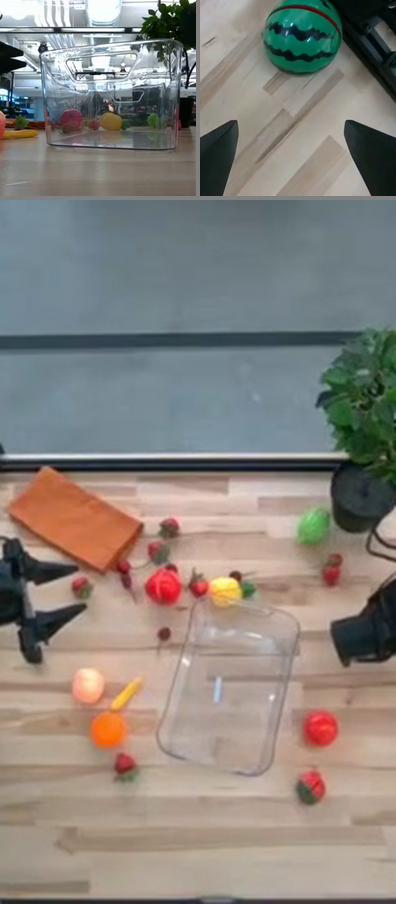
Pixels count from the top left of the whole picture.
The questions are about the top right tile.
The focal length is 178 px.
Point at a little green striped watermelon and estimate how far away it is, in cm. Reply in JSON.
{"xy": [303, 37], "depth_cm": 11.7}
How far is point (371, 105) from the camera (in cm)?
20.1
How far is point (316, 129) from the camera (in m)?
0.188
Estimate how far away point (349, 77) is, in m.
0.192
